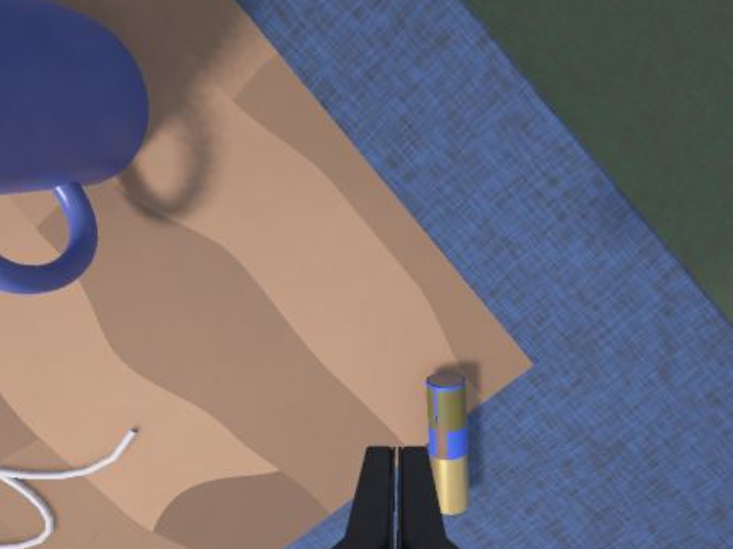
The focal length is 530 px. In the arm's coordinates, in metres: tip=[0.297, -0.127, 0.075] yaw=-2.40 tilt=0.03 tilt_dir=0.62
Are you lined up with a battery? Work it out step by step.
Battery: pixel (449, 439)
Spot straight below the gripper: (406, 313)
Gap right in the image ~ 0.021 m
Gap up in the image ~ -0.054 m
Image right, in the arm's axes = (cos(yaw), sin(yaw)) = (cos(-2.40), sin(-2.40)) = (-0.737, -0.675)
Image up, in the arm's axes = (-sin(yaw), cos(yaw)) = (0.675, -0.737)
Move = gap right * image right + gap up * image up = 0.021 * (-0.737, -0.675) + (-0.054) * (0.675, -0.737) = (-0.052, 0.026) m
Target = tip + move = (0.297, -0.127) + (-0.052, 0.026) = (0.245, -0.101) m
Distance to move = sqrt((-0.052)**2 + 0.026**2) = 0.058 m
Lined up (within 0.02 m)? 0.058 >= 0.02, so no
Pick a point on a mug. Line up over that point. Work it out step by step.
Mug: pixel (5, 111)
Spot straight below the gripper: (406, 313)
Gap right in the image ~ -0.114 m
Gap up in the image ~ 0.081 m
Image right, in the arm's axes = (cos(yaw), sin(yaw)) = (cos(-2.40), sin(-2.40)) = (-0.737, -0.675)
Image up, in the arm's axes = (-sin(yaw), cos(yaw)) = (0.675, -0.737)
Move = gap right * image right + gap up * image up = -0.114 * (-0.737, -0.675) + 0.081 * (0.675, -0.737) = (0.139, 0.017) m
Target = tip + move = (0.297, -0.127) + (0.139, 0.017) = (0.436, -0.110) m
Distance to move = sqrt(0.139**2 + 0.017**2) = 0.140 m
Already lined up (within 0.02 m)? 0.140 >= 0.02, so no
